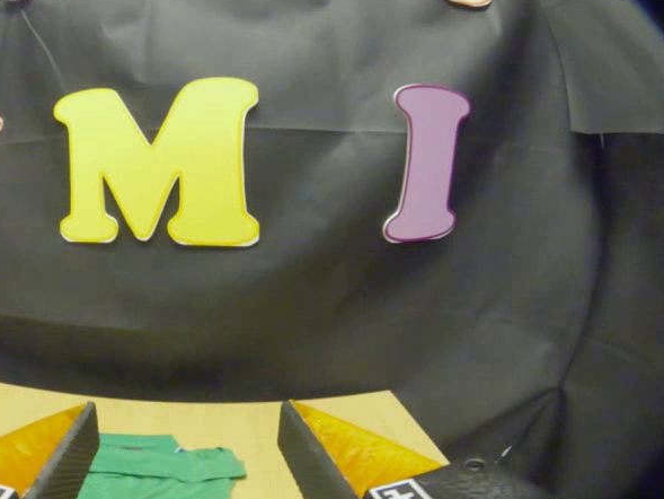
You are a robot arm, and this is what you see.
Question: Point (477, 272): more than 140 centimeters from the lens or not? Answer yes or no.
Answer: no

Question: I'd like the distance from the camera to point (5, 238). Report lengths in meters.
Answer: 0.449 meters

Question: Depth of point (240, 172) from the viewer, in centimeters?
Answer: 56.0 centimeters

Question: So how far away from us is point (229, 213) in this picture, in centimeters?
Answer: 56.5 centimeters

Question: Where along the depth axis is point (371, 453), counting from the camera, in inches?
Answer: 4.1 inches

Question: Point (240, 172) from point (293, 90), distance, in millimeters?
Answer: 192 millimeters

